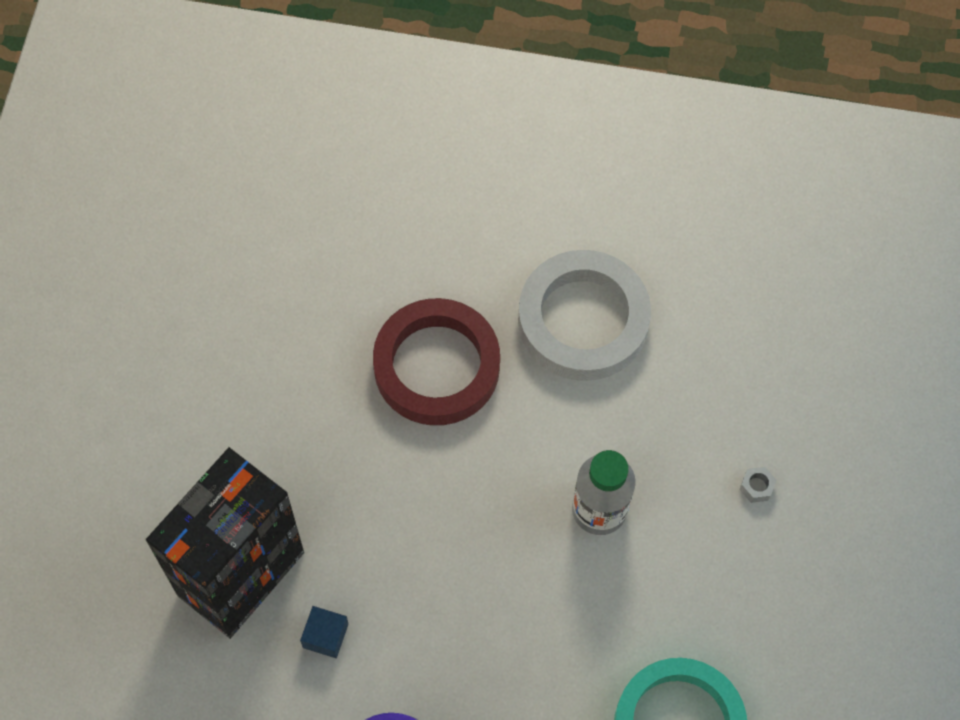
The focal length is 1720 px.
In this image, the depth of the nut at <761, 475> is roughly 1.44 m.
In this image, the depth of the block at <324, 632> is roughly 1.37 m.
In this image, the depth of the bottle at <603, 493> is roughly 1.35 m.
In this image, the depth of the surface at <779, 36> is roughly 2.44 m.
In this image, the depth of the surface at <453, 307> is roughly 1.48 m.
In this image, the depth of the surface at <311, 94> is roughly 1.59 m.
